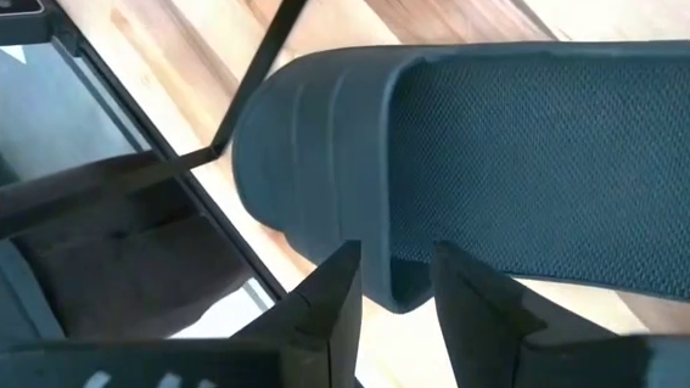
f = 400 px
Give the depth of pixel (5, 79) relative to the camera. (in centimeters)
Answer:
I'd estimate 258.3 cm.
Work out how far the black slide seen at (551, 162) is from pixel (402, 218). (in centimeters)
Answer:
They're about 6.2 cm apart.
Work out how far pixel (117, 319) is from the camera's viewpoint. (in centimeters)
Answer:
56.6 cm or so.
